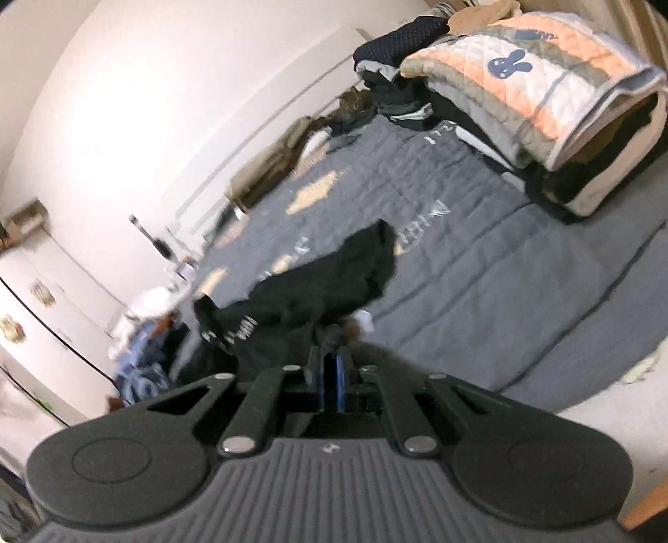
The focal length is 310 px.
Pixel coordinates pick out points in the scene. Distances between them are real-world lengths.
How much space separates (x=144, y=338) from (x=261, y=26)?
192.1 cm

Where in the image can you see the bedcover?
[480,267]

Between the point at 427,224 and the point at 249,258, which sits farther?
the point at 249,258

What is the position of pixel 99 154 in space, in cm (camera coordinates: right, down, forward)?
(-176.1, -96.0, 173.5)

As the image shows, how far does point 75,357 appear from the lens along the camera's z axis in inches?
67.20

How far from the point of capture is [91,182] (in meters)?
1.836

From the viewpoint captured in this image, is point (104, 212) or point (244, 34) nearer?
point (244, 34)

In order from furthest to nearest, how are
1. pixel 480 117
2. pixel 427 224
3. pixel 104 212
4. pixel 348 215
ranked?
pixel 104 212
pixel 348 215
pixel 427 224
pixel 480 117

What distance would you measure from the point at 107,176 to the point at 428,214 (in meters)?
2.429

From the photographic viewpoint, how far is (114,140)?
1700 millimetres

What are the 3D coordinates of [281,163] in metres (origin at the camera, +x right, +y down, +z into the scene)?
(-0.266, -0.626, 1.571)

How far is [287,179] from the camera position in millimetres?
1539

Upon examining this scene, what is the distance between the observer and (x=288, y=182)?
1.475 metres

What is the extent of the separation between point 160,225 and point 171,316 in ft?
4.138

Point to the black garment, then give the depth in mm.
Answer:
(317, 288), 486 mm

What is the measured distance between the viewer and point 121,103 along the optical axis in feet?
5.143

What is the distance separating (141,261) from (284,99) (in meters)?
1.715

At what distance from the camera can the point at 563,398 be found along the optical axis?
7.19 inches

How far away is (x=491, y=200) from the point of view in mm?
370
